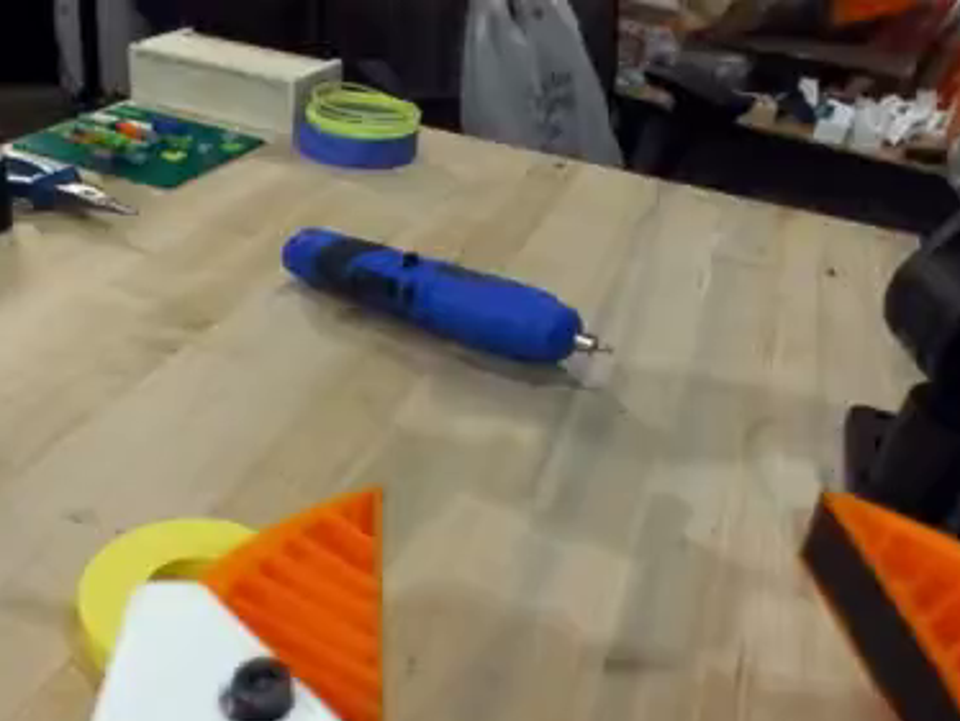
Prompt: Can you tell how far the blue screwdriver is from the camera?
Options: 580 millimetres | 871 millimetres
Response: 580 millimetres

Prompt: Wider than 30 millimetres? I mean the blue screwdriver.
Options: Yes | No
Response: Yes

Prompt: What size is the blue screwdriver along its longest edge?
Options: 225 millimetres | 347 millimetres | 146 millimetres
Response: 225 millimetres

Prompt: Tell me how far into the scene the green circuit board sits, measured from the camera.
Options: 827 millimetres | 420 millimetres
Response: 827 millimetres

